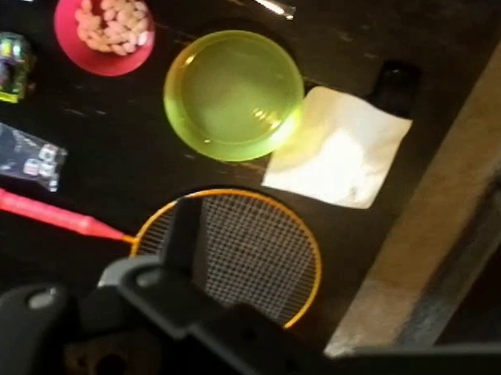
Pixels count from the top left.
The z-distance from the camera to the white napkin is 859mm.
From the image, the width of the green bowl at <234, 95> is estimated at 192mm.
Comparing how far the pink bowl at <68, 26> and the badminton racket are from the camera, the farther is the badminton racket.
